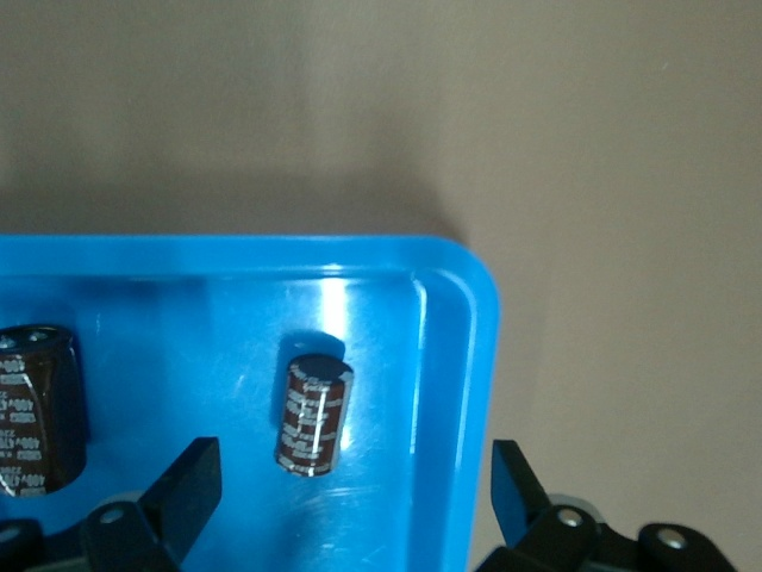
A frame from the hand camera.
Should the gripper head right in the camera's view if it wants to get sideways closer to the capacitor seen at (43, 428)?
no
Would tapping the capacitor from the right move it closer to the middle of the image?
no
